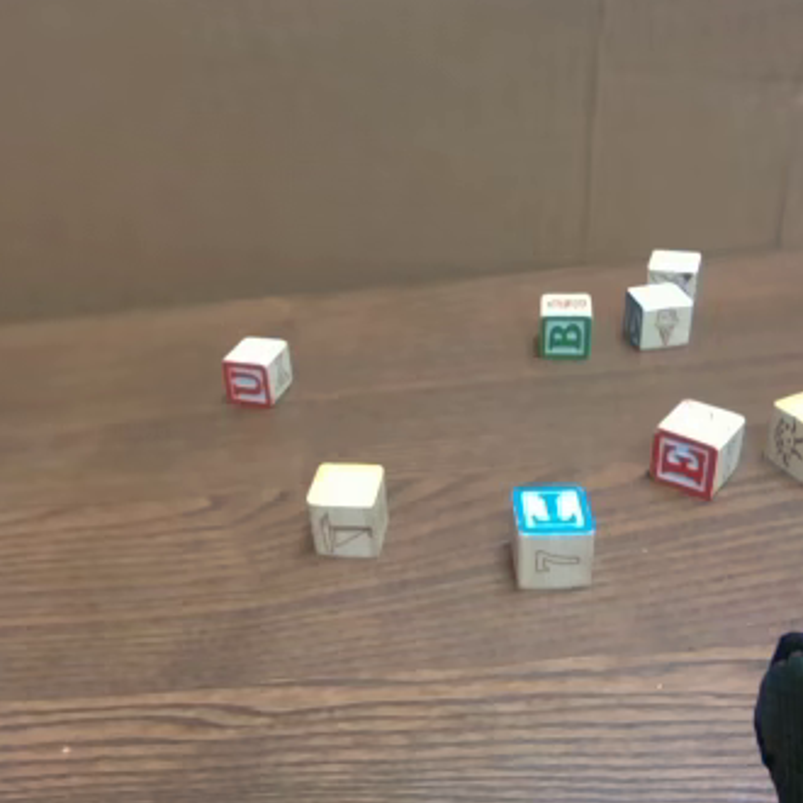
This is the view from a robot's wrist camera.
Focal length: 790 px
[request] If the robot was trying to centre the red-faced cube at <697, 441>, did its aim overshoot to the right?
[reply] no
[request] In a depth map coloured red for near and blue for far, would the green-faced cube at <568, 307> be bluer than the blue-faced cube at <558, 529>?
[reply] yes
[request] Making a two-panel strip of the green-faced cube at <568, 307> and the red-faced cube at <697, 441> arranged as they are in the photo, which panel goes on the right, the red-faced cube at <697, 441> or the green-faced cube at <568, 307>?
[reply] the red-faced cube
